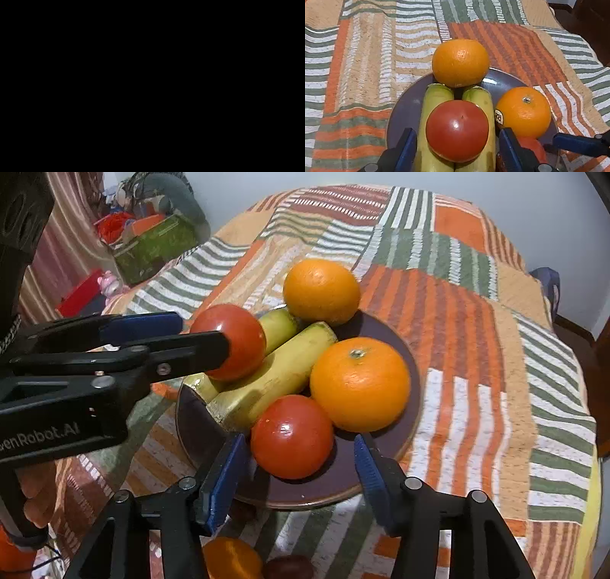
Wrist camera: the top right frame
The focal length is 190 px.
How far is the dark plate at (403, 107) from where the picture was taken? Give it in inches. Round it. Just the number. -> 8
Give your best guess for how wide the tomato at (458, 130) is. Give it in inches. Round it. Just the number. -> 2
Who is nearer to the camera, the striped bedspread at (351, 58) or the tomato at (458, 130)? -> tomato
